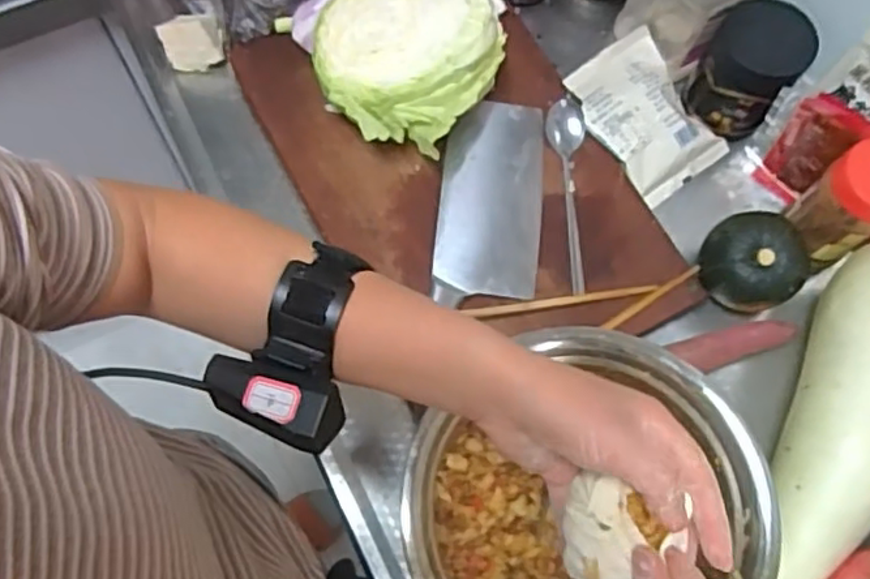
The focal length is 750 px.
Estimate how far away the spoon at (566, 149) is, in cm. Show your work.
Edges: (572, 96), (572, 294)
Physical size parallel to the image plane: about 17.2 cm
Size in pixels = 294 - 96 = 198 px
Distance from the camera = focal length * physical size / size in pixels = 750 * 17.2 / 198 = 65.2 cm
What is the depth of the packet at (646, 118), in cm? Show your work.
Edges: (599, 51), (688, 182)
Physical size parallel to the image plane: about 14.6 cm
Size in pixels = sqrt((688 - 599)^2 + (182 - 51)^2) = 158 px
Distance from the camera = focal length * physical size / size in pixels = 750 * 14.6 / 158 = 69.3 cm
